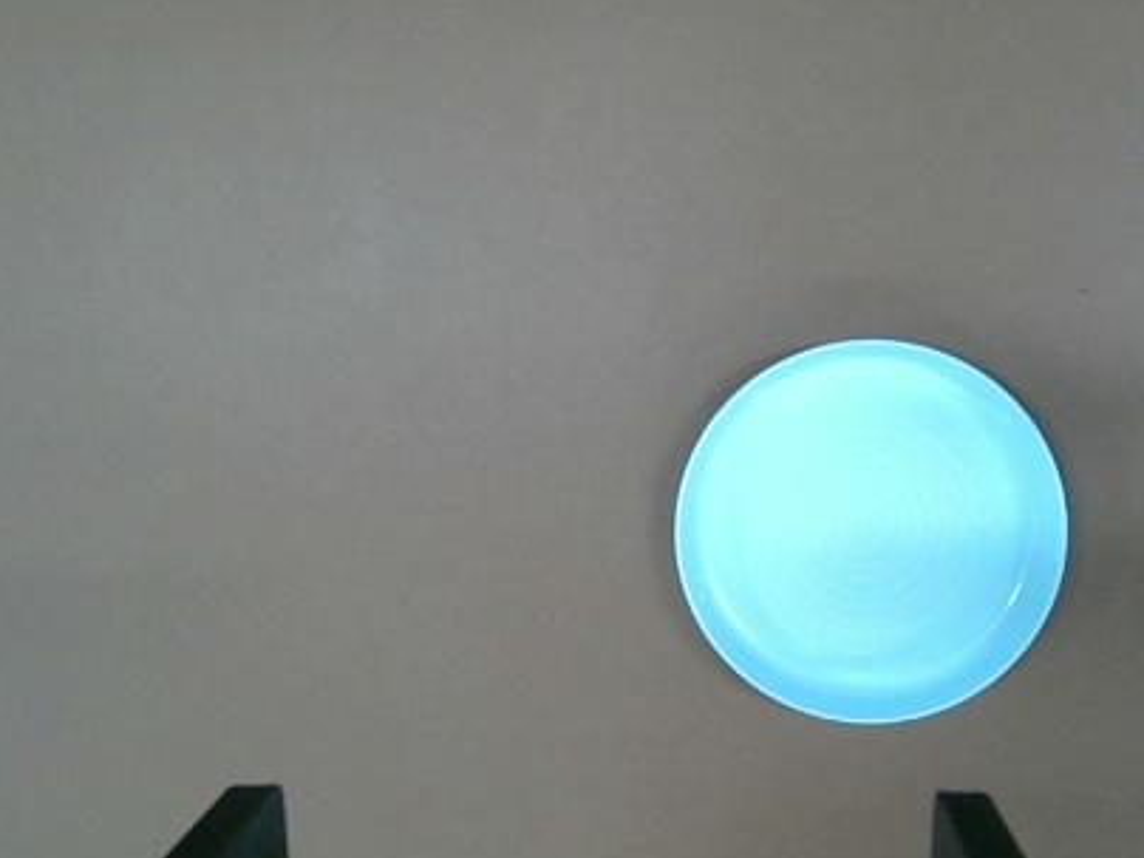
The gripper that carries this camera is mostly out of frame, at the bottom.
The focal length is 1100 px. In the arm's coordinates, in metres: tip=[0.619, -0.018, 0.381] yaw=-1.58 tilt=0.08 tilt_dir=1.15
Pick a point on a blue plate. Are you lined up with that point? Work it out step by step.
Blue plate: pixel (873, 530)
Where the gripper would land: (716, 521)
Error right in the image ≈ 0.076 m
Error up in the image ≈ -0.006 m
Image right, in the arm's axes = (cos(yaw), sin(yaw)) = (cos(-1.58), sin(-1.58)) = (-0.009, -1.000)
Image up, in the arm's axes = (-sin(yaw), cos(yaw)) = (1.000, -0.009)
Move = error right · image right + error up · image up = 0.076 · (-0.009, -1.000) + (-0.006) · (1.000, -0.009) = (-0.007, -0.076) m
Goal = tip + move = (0.619, -0.018) + (-0.007, -0.076) = (0.612, -0.094) m
Length of the move = √((-0.007)² + (-0.076)²) = 0.076 m
Lined up (within 0.02 m)? 0.076 ≥ 0.02, so no
